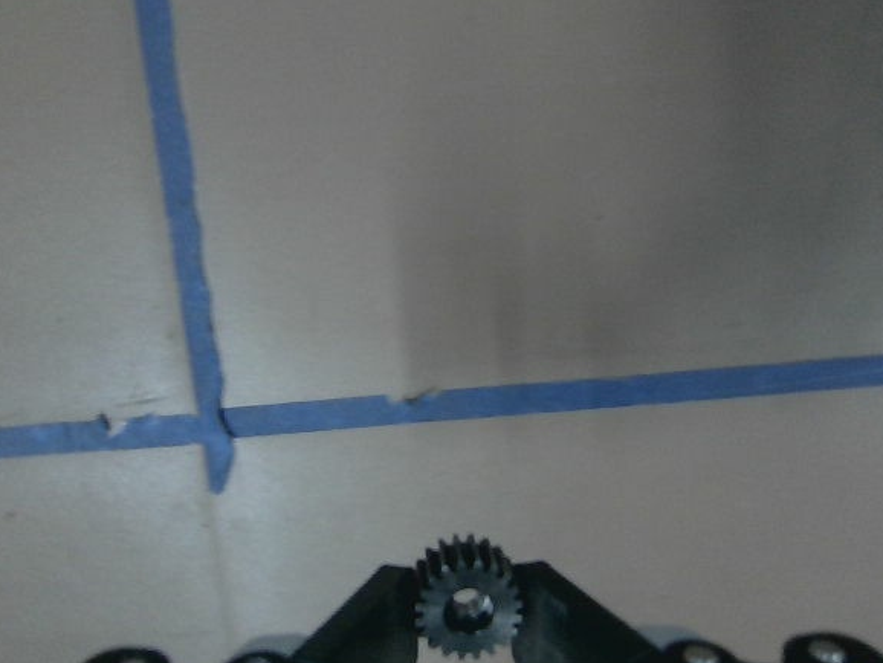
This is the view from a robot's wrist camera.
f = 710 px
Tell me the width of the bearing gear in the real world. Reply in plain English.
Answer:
Edge to edge, the bearing gear spans 1.9 cm.
